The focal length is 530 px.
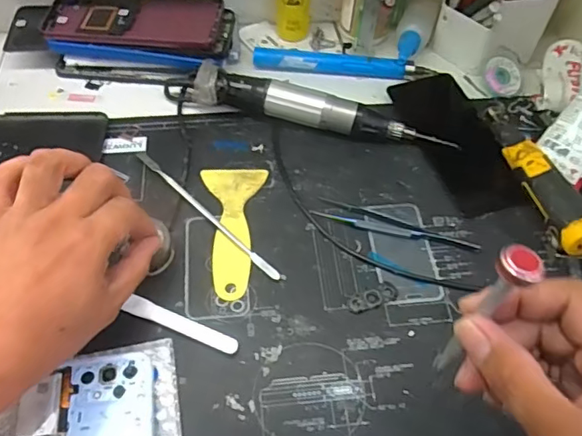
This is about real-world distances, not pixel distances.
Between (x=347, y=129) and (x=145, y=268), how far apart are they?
8.66 inches

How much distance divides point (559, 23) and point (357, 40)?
229 mm

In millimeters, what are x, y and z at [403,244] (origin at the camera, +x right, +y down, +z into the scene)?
(89, 21, 420)

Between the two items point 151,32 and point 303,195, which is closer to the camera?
point 303,195

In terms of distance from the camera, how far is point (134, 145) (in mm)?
474

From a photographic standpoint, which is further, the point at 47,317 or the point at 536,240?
the point at 536,240

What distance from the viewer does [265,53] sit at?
52.9cm

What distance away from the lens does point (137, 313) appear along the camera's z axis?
14.62 inches

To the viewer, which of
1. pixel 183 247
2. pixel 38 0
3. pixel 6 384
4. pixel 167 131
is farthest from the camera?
pixel 38 0

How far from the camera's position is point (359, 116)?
46.7 cm

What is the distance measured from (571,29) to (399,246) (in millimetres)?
341

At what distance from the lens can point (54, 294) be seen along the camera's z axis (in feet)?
0.939

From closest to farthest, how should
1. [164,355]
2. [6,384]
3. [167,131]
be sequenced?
[6,384] < [164,355] < [167,131]

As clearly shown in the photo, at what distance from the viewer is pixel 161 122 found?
1.621 ft

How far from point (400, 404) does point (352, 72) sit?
1.078ft

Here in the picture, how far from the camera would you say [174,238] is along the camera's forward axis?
41.5 cm

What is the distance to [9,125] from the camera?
1.572 feet

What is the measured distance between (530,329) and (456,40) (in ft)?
1.230

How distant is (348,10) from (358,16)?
2.4 cm

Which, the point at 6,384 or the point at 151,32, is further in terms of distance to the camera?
the point at 151,32

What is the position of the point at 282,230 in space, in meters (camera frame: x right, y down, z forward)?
(-0.007, 0.010, 0.424)

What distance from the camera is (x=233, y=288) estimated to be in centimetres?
39.1

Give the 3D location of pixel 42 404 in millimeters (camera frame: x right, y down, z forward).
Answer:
(-153, 115, 326)
